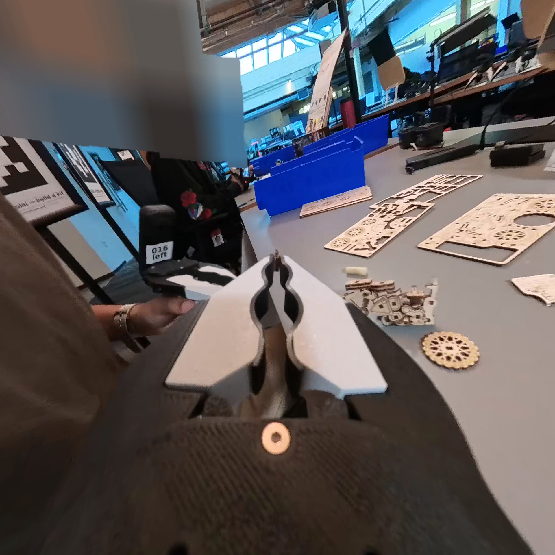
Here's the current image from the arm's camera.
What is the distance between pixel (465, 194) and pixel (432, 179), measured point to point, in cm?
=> 11.7 cm.
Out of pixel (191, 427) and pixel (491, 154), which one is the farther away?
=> Pixel (491, 154).
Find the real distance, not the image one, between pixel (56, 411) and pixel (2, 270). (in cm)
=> 11.7 cm.
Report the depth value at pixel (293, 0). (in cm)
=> 488.9 cm.
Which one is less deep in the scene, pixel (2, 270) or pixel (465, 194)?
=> Pixel (2, 270).
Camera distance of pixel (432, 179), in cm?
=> 46.9 cm.
